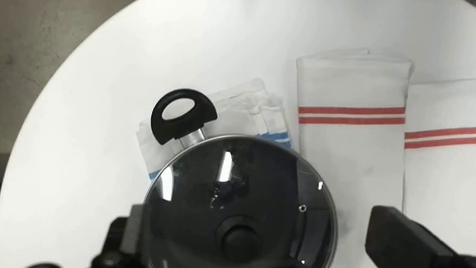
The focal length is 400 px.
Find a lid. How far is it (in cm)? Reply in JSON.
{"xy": [238, 236], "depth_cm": 53.9}
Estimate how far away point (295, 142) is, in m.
0.59
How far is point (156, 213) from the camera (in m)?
0.56
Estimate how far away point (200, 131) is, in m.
0.53
